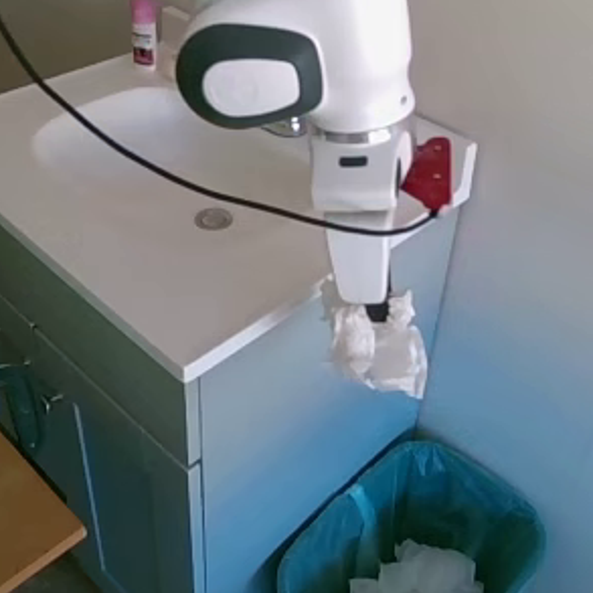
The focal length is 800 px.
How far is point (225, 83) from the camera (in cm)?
57.8
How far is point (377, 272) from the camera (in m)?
0.601
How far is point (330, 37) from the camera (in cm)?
56.8
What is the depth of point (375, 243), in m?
0.591
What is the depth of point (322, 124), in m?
0.615
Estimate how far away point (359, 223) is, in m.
0.592
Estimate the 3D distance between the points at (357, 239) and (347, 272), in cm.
2.9
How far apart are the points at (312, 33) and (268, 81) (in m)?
0.047
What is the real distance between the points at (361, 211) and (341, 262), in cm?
4.2
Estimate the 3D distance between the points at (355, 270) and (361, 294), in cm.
2.3
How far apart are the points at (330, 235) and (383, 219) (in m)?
0.041
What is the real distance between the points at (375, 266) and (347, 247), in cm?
2.5
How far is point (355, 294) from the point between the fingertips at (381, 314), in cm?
14.4
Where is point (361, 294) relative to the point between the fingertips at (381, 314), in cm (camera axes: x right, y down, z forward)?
-3.3, -3.5, -13.6
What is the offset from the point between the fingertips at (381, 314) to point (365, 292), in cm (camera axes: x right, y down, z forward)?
-3.0, -3.7, -13.7
